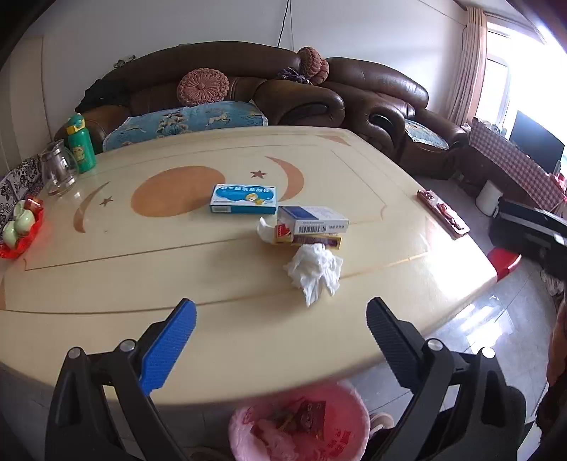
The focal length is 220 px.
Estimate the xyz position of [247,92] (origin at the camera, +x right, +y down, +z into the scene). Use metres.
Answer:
(-0.244, -1.051, 1.290)

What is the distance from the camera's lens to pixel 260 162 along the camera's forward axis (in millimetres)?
509

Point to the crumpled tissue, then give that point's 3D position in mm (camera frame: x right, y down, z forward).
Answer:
(314, 271), at (36, 36, 239)

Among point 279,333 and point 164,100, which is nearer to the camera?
point 279,333

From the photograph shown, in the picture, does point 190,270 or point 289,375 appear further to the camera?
point 190,270

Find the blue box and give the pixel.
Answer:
[243,199]

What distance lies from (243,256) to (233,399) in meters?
0.19

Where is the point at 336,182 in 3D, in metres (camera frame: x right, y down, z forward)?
(0.123, -0.128, 0.470)

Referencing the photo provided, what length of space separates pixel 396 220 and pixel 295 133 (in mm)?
483

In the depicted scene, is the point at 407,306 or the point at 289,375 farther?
the point at 407,306

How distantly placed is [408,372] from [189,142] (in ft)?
2.38

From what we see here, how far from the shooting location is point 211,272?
0.28m

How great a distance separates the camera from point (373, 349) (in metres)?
0.22

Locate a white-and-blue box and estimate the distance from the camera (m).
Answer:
[314,220], 0.277 m

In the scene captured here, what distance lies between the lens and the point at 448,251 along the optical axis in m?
0.35

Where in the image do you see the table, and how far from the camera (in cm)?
[106, 270], 25.4 cm

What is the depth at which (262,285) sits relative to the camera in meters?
0.27

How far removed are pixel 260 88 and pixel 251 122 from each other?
1.578ft

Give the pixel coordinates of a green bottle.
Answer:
[82,144]

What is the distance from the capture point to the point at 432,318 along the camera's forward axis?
245 millimetres

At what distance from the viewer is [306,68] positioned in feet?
4.41

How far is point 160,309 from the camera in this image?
9.05 inches

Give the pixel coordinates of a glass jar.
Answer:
(59, 172)
